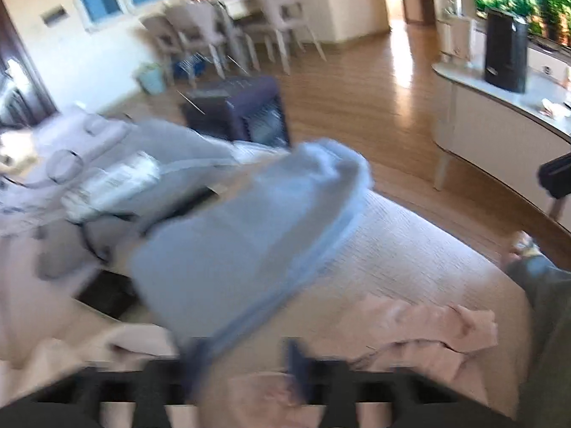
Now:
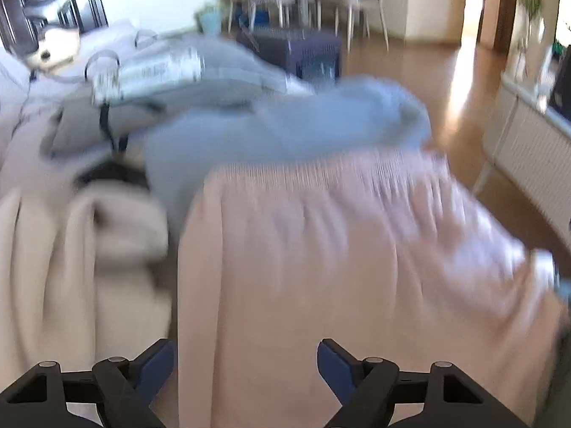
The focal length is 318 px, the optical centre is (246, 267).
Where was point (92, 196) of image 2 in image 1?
[108, 336]
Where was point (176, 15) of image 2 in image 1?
[117, 81]
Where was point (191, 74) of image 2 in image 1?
[150, 176]
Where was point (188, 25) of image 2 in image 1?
[131, 88]
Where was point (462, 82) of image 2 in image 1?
[402, 68]
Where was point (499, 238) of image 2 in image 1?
[455, 251]
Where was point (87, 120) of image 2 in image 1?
[69, 241]
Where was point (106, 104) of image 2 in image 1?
[83, 221]
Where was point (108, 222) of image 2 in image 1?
[127, 351]
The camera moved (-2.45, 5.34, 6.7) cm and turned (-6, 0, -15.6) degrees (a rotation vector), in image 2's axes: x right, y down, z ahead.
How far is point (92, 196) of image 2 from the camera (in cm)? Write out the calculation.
Same point in image 1: (108, 336)
Lens distortion: too large to triangulate
Depth ≈ 21.3 cm
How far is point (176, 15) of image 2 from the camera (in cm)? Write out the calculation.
Same point in image 1: (117, 81)
Lens distortion: too large to triangulate
Depth ≈ 238.7 cm
